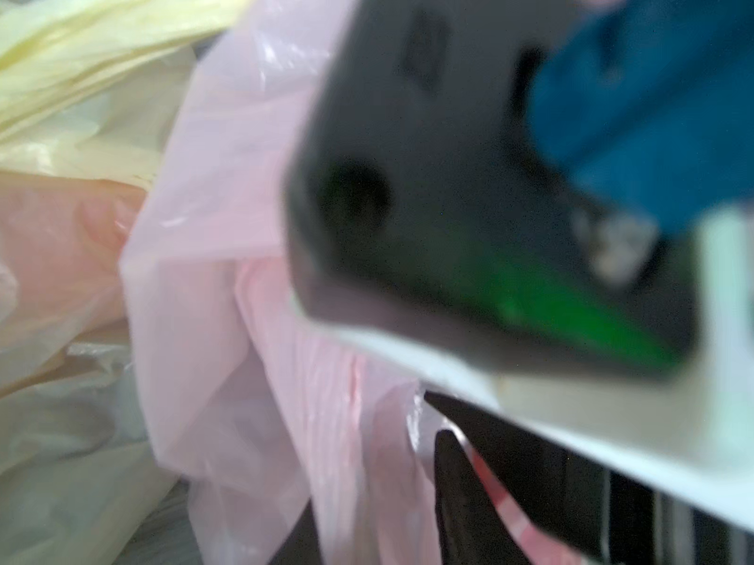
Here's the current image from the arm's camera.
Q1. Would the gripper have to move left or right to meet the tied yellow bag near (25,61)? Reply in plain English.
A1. Left, that's it.

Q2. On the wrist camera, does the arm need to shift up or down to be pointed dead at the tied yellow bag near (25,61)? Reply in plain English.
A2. Head up to aim at the tied yellow bag near (25,61).

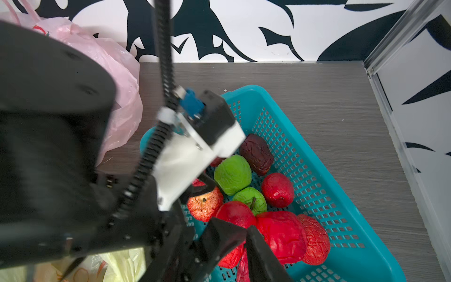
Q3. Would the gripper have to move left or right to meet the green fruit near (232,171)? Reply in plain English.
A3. Right, that's it.

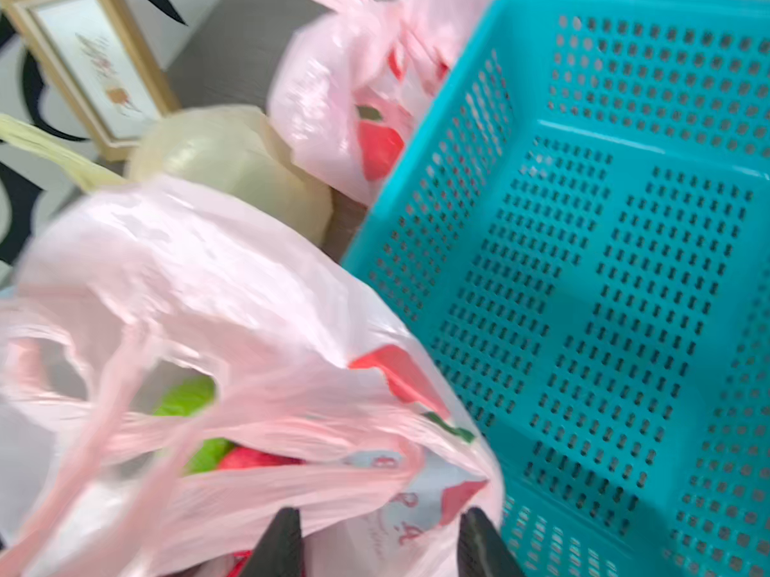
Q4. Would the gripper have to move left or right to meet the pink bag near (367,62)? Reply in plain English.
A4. Left, that's it.

